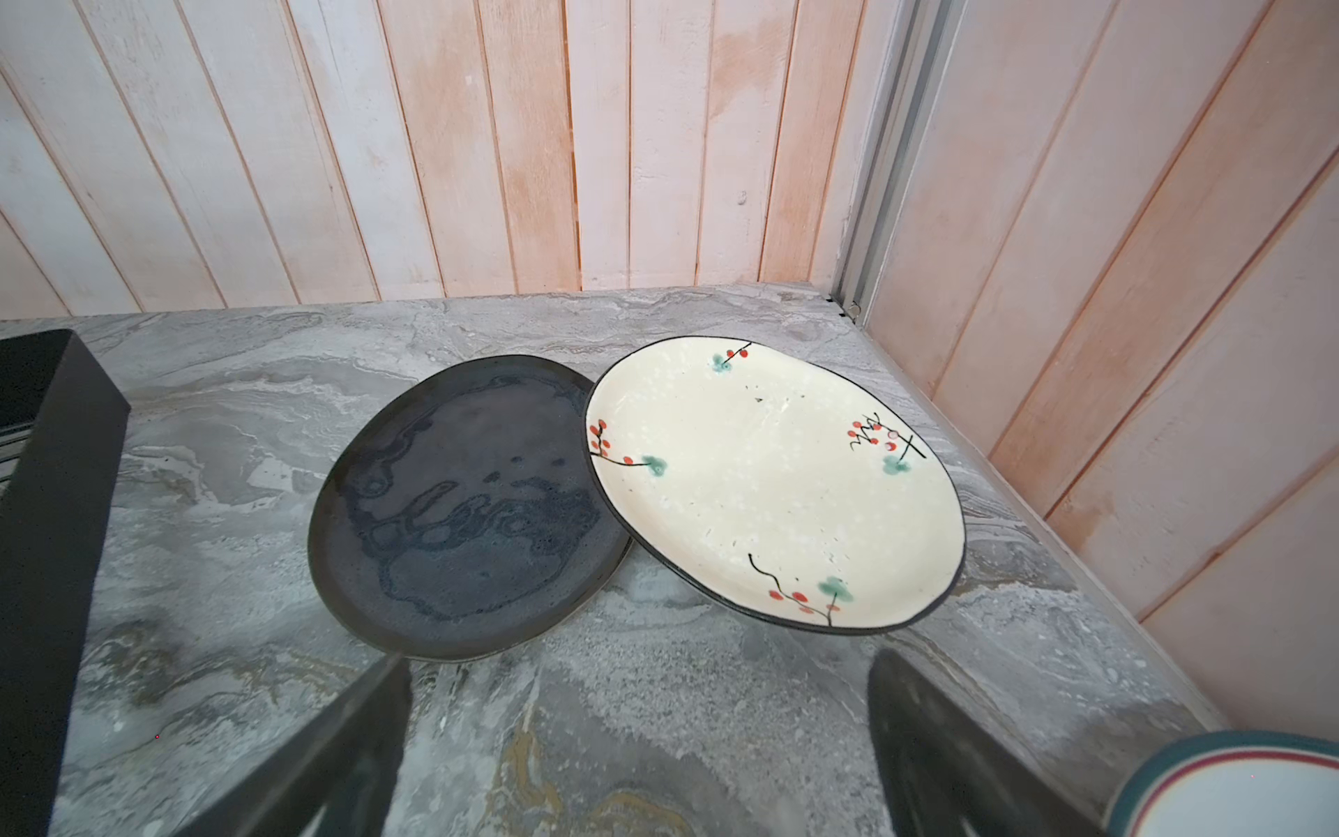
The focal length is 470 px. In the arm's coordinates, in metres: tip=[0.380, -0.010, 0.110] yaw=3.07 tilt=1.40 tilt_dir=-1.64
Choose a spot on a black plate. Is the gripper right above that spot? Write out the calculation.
Black plate: at (467, 536)
Spot straight below the gripper: (636, 836)
Gap right in the picture ≈ -0.085 m
Gap up in the picture ≈ 0.111 m
Picture right, in the arm's axes = (cos(yaw), sin(yaw)) = (cos(3.07), sin(3.07)) = (-0.997, 0.072)
Picture up, in the arm's axes = (-sin(yaw), cos(yaw)) = (-0.072, -0.997)
Move = gap right × picture right + gap up × picture up = -0.085 × (-0.997, 0.072) + 0.111 × (-0.072, -0.997) = (0.077, -0.117) m
Target = tip + move = (0.380, -0.010) + (0.077, -0.117) = (0.457, -0.127) m
Distance to move = √(0.077² + (-0.117)²) = 0.140 m
Lined up (within 0.02 m)? 0.140 ≥ 0.02, so no
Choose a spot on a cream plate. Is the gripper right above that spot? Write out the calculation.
Cream plate: at (774, 483)
Spot straight below the gripper: (636, 836)
Gap right in the picture ≈ 0.076 m
Gap up in the picture ≈ 0.139 m
Picture right, in the arm's axes = (cos(yaw), sin(yaw)) = (cos(3.07), sin(3.07)) = (-0.997, 0.072)
Picture up, in the arm's axes = (-sin(yaw), cos(yaw)) = (-0.072, -0.997)
Move = gap right × picture right + gap up × picture up = 0.076 × (-0.997, 0.072) + 0.139 × (-0.072, -0.997) = (-0.086, -0.133) m
Target = tip + move = (0.380, -0.010) + (-0.086, -0.133) = (0.294, -0.143) m
Distance to move = √((-0.086)² + (-0.133)²) = 0.158 m
Lined up (within 0.02 m)? 0.158 ≥ 0.02, so no
